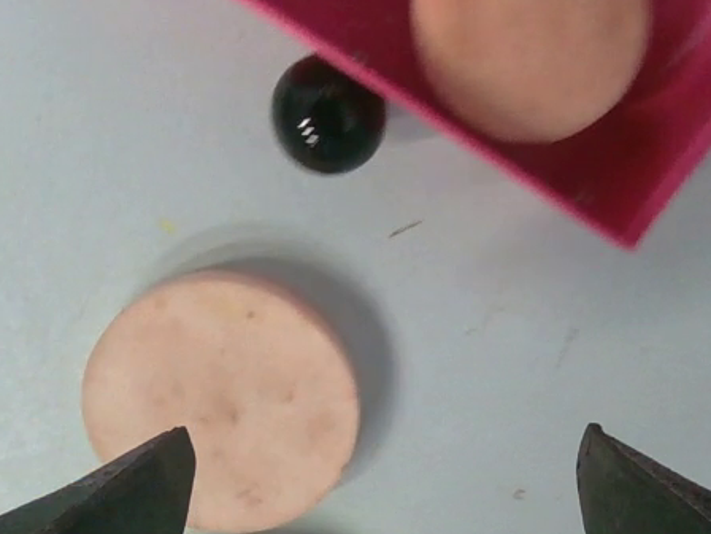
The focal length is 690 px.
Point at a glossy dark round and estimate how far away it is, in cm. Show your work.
Position in the image: (326, 108)
Opposite edges: (275, 89), (374, 152)
Apparent size = √((374 - 275)² + (152 - 89)²) = 117 px
True size ≈ 2.9 cm
Distance from the camera = focal length · true size / apparent size = 690 · 2.9 / 117 = 17.1 cm
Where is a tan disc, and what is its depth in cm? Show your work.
Position in the image: (218, 359)
Opposite edges: (116, 318), (337, 481)
Apparent size = √((337 - 116)² + (481 - 318)²) = 275 px
True size ≈ 8.7 cm
Distance from the camera = focal length · true size / apparent size = 690 · 8.7 / 275 = 21.8 cm
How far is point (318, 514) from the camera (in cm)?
25.0
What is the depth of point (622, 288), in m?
0.223
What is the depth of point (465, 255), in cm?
21.7
